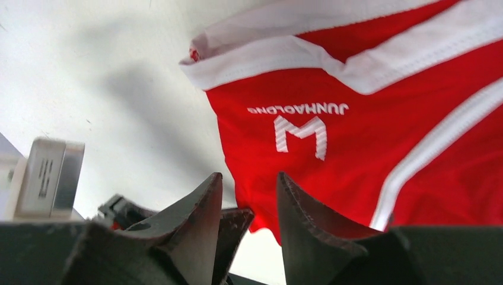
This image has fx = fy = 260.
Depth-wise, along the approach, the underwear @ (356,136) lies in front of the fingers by 0.8in.
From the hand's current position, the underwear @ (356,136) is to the right.
